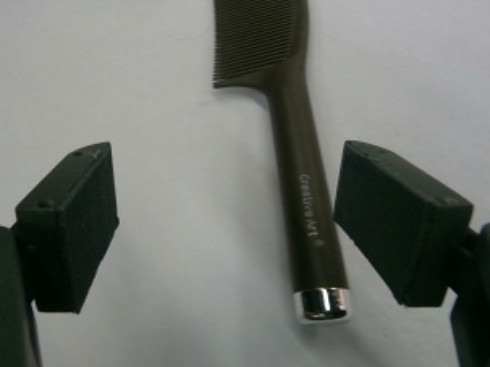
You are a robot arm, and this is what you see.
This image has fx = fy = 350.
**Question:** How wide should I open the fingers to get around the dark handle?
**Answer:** 0.6 inches

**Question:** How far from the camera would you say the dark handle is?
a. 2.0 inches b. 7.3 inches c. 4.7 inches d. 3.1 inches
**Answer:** c

